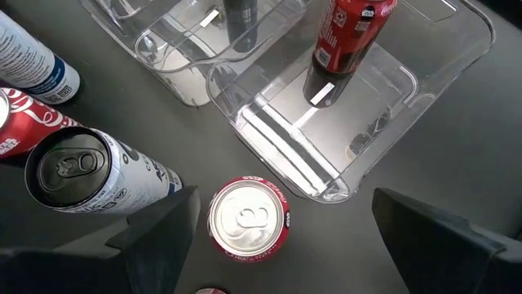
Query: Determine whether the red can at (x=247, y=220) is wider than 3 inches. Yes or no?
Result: no
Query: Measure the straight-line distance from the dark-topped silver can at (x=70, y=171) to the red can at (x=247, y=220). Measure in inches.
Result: 4.8 inches
